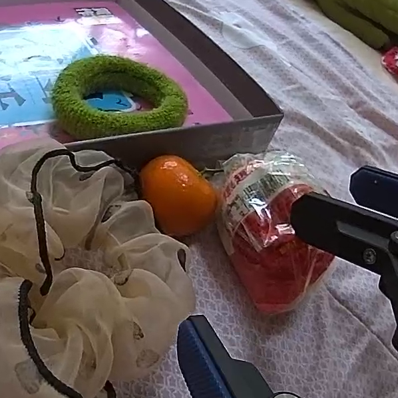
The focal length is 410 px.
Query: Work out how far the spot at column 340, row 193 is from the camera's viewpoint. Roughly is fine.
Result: About 271 mm.
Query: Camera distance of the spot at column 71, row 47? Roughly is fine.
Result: About 274 mm.
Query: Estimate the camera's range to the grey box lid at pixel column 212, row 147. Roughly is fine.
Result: About 220 mm.
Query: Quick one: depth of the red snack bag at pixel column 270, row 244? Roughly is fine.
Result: About 165 mm.
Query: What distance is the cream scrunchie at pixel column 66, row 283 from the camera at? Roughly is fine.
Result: About 113 mm.
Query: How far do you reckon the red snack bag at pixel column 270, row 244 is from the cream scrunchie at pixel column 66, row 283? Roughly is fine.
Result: About 85 mm.
